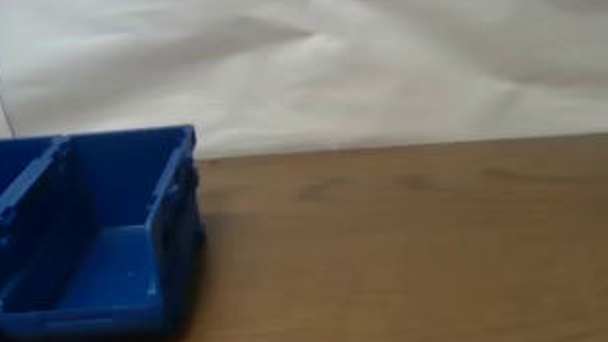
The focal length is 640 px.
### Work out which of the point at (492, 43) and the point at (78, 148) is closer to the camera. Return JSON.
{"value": "point at (78, 148)"}

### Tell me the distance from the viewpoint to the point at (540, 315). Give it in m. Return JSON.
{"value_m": 0.365}

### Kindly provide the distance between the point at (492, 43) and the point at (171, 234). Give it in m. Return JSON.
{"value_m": 0.332}

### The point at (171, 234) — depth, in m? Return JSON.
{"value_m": 0.379}

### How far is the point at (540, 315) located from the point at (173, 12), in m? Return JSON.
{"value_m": 0.379}

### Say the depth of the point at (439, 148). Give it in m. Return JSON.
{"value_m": 0.586}

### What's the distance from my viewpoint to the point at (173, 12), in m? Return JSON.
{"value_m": 0.552}

